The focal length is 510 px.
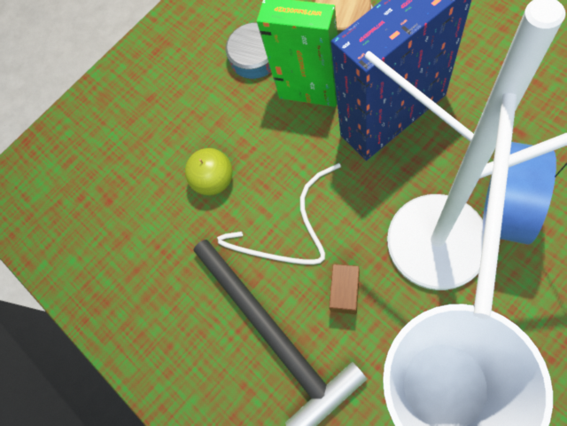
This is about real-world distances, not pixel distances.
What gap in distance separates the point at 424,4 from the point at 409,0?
17 millimetres

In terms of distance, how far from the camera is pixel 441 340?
34.1 centimetres

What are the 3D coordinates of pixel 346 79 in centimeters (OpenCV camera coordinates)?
(7.3, -15.3, 58.5)

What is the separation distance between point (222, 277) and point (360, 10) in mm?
401

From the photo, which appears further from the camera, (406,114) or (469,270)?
(406,114)

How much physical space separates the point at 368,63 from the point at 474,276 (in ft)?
0.998

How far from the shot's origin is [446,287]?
0.648m

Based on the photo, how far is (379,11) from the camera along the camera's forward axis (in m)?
0.550

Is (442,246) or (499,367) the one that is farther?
(442,246)

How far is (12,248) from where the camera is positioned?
30.53 inches

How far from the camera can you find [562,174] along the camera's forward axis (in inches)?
26.97

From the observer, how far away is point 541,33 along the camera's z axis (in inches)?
10.56

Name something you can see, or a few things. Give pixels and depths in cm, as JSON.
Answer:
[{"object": "hammer", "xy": [283, 346], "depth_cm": 64.2}, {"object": "cup", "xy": [466, 373], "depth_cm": 34.3}, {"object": "box", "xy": [406, 49], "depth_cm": 55.0}]

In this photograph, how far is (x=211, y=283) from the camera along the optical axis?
71.0cm

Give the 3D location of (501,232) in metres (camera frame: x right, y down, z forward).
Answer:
(0.247, 0.023, 0.577)

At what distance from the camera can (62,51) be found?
6.953 ft

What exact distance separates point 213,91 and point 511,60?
1.898ft

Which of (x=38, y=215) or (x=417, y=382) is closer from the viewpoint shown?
(x=417, y=382)
